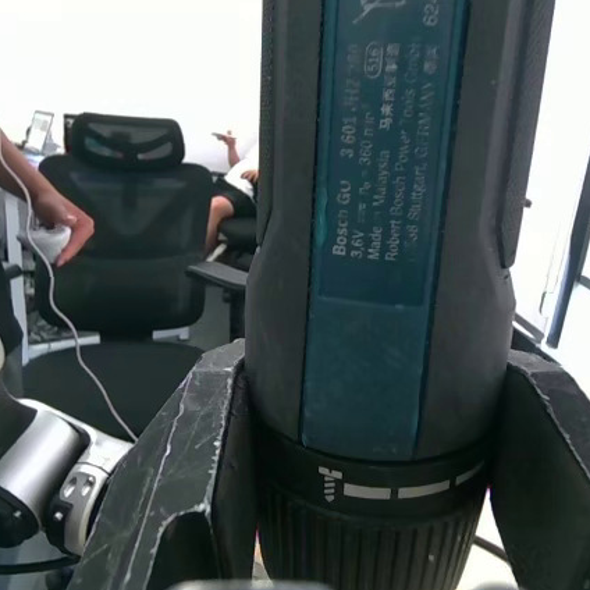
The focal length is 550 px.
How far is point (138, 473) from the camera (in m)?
0.061
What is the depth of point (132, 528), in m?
0.056
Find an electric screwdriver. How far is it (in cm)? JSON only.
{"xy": [404, 70], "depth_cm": 5.9}
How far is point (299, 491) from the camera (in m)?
0.075
